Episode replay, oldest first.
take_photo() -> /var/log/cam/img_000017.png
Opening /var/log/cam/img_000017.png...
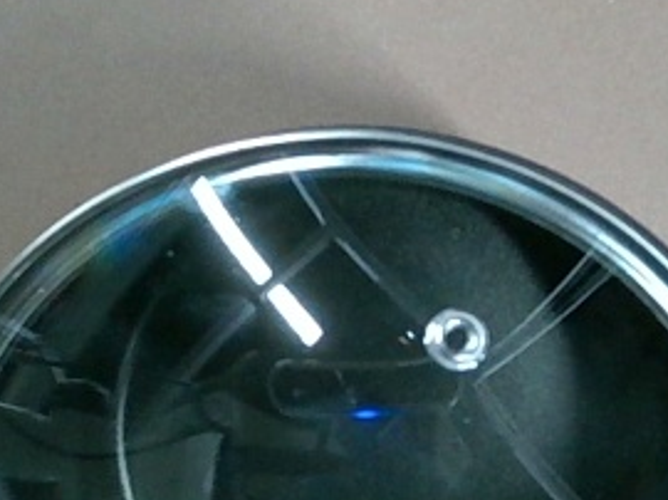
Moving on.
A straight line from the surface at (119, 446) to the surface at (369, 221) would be 8.1 centimeters long.
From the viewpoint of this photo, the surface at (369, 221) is 23.0 centimeters away.
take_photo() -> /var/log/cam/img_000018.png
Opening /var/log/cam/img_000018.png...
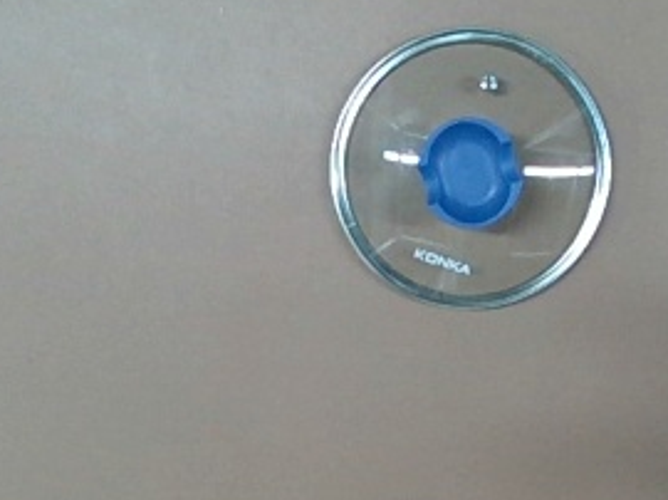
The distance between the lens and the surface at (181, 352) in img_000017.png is 23.4 centimeters.
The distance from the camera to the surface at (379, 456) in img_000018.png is 62.1 centimeters.
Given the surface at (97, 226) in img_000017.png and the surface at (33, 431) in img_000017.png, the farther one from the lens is the surface at (33, 431) in img_000017.png.
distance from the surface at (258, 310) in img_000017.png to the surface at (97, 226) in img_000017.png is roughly 6.8 centimeters
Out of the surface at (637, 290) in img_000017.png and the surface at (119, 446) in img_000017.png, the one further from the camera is the surface at (119, 446) in img_000017.png.
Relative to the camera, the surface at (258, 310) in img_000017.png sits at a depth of 23.4 centimeters.
